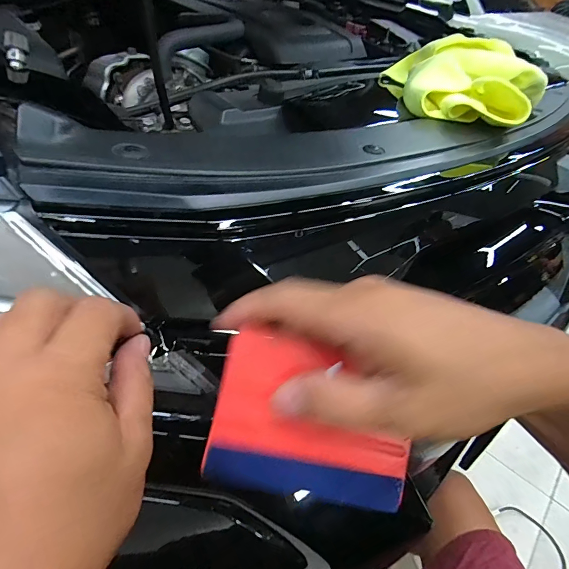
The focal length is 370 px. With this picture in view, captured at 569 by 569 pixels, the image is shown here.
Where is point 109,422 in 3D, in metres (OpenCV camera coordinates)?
(-0.065, 0.052, 0.138)

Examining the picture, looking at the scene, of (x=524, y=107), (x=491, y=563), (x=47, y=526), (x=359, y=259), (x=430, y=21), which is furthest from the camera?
(x=430, y=21)

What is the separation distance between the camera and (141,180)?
22.6 cm

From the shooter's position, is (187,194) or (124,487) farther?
(187,194)

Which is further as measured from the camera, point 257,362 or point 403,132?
point 403,132

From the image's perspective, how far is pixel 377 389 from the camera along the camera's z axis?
0.155 m

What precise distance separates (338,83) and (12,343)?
1.903 feet

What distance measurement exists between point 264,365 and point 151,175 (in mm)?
139

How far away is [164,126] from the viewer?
1.132 feet

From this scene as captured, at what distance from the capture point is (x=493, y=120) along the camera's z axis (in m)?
0.412

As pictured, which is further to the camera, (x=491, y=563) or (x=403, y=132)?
(x=491, y=563)

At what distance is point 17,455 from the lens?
0.116 meters

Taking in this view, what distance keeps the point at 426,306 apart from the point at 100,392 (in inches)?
5.45

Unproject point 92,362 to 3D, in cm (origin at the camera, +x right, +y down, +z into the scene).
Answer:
(-7.3, 3.0, 14.0)

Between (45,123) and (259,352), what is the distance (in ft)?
0.637

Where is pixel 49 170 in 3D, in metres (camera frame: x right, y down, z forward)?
(-0.136, -0.066, 0.213)

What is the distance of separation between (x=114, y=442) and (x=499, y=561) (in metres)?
0.635

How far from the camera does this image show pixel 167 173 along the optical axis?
235 mm

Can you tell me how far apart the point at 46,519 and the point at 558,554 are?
4.300 ft

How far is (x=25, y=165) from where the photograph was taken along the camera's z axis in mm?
211

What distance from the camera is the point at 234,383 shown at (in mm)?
178

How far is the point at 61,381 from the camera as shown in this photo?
5.07 inches

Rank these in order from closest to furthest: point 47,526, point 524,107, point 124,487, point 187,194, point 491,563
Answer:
1. point 47,526
2. point 124,487
3. point 187,194
4. point 524,107
5. point 491,563
